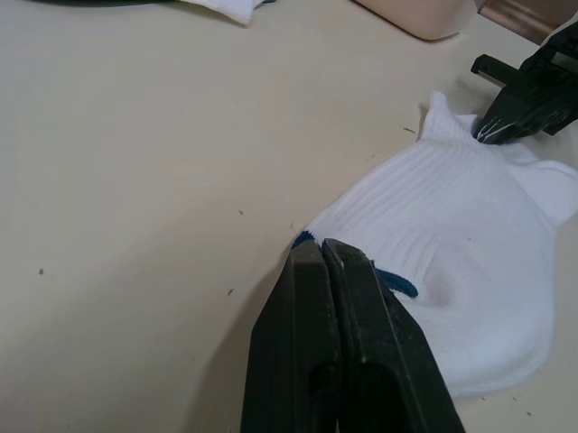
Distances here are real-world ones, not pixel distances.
The direct distance between the spot at pixel [119, 13] and the spot at pixel [409, 161] works out to 17 centimetres.
The depth of the spot at pixel [203, 329] is 9 centimetres.
The depth of the spot at pixel [358, 332] is 6 centimetres.
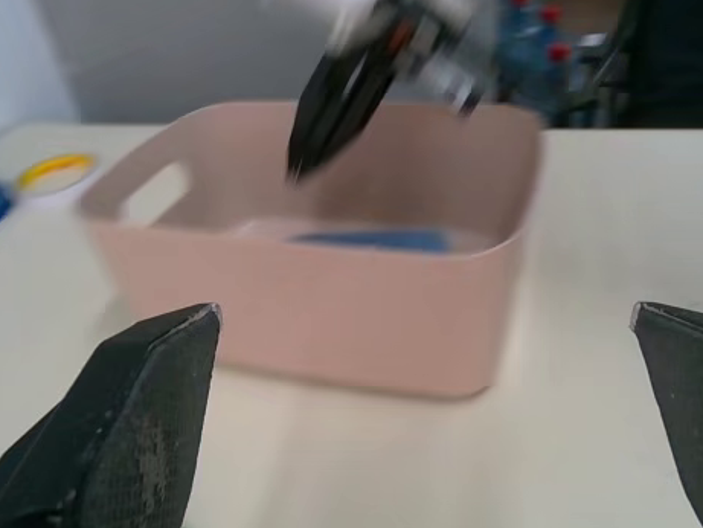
The direct distance between the spot at pixel [645, 66] and the spot at pixel [29, 449] works out to 108 centimetres.
The depth of the spot at pixel [314, 388] is 33 centimetres.
The depth of the spot at pixel [35, 443] is 6 centimetres.
